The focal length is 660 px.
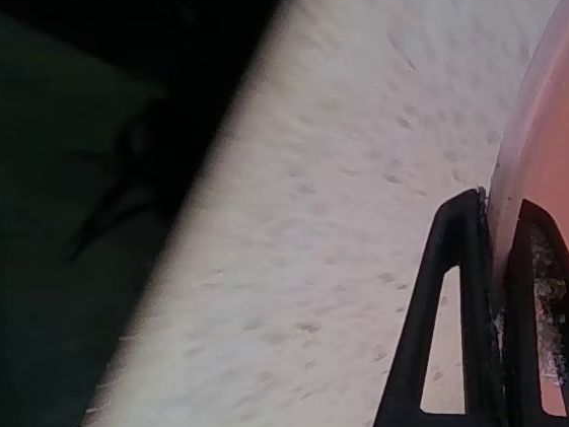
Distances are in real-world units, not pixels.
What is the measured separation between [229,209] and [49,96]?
0.166 feet

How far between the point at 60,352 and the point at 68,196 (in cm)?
4.3

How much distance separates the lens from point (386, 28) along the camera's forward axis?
0.588ft

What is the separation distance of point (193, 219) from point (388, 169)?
0.183 feet

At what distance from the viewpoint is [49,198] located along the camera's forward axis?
0.179m

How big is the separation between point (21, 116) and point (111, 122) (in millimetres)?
19

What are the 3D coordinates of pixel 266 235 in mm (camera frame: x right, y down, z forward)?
(-4, 6, 191)

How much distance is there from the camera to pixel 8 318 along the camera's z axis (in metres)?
0.186

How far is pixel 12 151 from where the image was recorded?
17.5cm

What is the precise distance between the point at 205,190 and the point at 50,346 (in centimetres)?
5.8

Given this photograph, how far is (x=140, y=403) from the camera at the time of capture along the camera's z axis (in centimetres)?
19.9

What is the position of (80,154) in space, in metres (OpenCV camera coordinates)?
(-0.049, -0.014, 0.177)

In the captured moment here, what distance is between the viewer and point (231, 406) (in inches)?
8.04

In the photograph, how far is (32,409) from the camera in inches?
7.60

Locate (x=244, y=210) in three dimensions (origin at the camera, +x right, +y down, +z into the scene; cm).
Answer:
(-1.0, -0.1, 18.8)

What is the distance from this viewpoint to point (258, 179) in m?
0.186

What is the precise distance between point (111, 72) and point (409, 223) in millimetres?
89

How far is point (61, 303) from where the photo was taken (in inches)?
7.33
